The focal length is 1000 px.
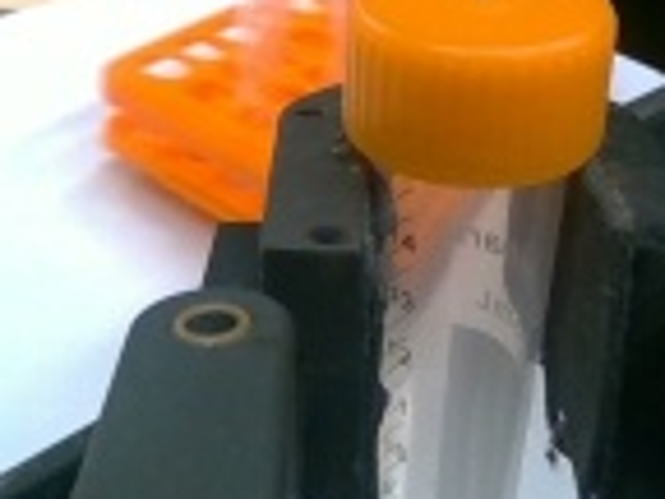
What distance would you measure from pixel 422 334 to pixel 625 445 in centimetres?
2.0

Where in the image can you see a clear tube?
[441,413]

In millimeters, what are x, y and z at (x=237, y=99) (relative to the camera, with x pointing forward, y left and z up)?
(358, 34, 54)

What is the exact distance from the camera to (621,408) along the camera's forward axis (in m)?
0.08

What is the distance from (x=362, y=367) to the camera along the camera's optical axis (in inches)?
3.21

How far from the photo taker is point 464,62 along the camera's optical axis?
0.08 metres

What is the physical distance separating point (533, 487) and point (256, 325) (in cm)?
26.1

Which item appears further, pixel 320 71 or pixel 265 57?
pixel 320 71

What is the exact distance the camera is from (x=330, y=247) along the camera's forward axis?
7.8 centimetres

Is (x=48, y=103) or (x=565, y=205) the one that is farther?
(x=48, y=103)

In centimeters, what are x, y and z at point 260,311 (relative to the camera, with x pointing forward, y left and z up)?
(7.4, 0.5, -0.4)

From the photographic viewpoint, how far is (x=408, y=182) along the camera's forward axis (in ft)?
0.28

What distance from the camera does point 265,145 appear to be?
1.138ft

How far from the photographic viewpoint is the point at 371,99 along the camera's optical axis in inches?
3.36

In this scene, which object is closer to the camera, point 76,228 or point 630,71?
point 76,228

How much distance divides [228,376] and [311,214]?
0.02m

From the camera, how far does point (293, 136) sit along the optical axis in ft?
0.32
